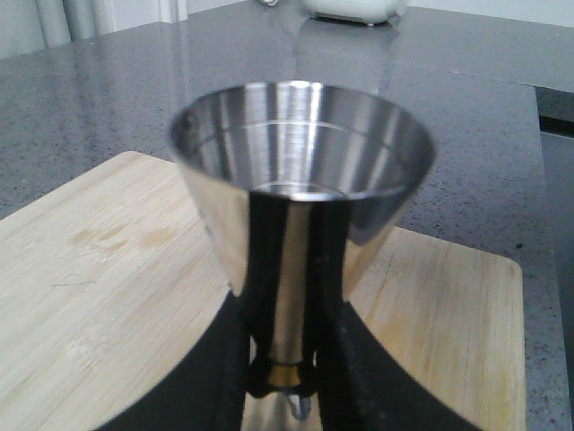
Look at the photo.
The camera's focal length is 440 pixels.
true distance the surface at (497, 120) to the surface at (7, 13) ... 60 cm
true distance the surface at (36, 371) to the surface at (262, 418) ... 15 cm
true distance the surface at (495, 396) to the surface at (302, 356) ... 13 cm
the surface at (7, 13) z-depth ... 56 cm
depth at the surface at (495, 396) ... 18 cm
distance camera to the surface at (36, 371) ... 18 cm
